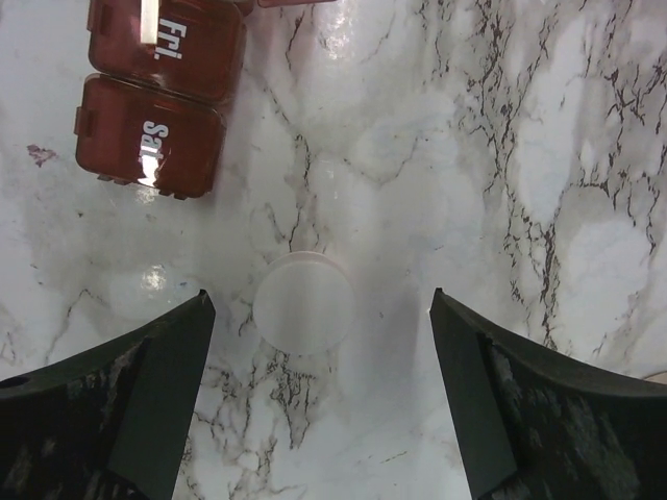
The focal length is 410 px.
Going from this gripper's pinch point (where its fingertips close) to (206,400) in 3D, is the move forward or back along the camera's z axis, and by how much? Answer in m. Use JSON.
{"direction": "forward", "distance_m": 0.023}

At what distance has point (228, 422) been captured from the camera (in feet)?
0.58

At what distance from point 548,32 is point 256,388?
0.584 feet

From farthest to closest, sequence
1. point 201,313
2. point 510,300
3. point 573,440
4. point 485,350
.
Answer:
point 510,300 → point 201,313 → point 485,350 → point 573,440

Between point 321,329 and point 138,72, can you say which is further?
point 321,329

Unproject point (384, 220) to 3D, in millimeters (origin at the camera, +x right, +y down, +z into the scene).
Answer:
(18, -12, 159)

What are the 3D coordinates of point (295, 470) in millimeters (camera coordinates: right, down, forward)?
(-19, 101, 188)

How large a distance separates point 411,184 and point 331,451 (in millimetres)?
126

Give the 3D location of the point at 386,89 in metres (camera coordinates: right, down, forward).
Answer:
(0.018, -0.058, 0.145)

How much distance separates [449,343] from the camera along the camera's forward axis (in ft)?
0.42

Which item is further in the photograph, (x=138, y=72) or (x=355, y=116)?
(x=355, y=116)

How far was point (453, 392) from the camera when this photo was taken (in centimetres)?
12.3

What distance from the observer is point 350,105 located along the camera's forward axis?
14.5 centimetres

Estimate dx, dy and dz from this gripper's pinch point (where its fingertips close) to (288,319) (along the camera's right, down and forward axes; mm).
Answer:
(-12, 5, 5)

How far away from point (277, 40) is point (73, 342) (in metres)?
0.14

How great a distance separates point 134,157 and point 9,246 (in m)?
0.07

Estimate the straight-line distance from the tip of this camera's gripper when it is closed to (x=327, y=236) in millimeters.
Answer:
27

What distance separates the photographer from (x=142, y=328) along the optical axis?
11.1 cm

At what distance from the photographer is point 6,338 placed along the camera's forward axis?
6.05 inches

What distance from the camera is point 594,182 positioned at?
6.50 inches

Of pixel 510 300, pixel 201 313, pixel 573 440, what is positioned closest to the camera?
pixel 573 440

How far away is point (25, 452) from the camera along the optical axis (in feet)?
0.20

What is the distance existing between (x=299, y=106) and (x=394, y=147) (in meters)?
0.04

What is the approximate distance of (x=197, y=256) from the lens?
154 millimetres

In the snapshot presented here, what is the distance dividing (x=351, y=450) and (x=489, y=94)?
16.3 cm

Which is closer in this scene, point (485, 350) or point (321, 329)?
point (485, 350)

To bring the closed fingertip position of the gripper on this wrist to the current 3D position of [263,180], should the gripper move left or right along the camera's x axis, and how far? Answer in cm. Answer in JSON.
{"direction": "left", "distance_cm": 2.1}
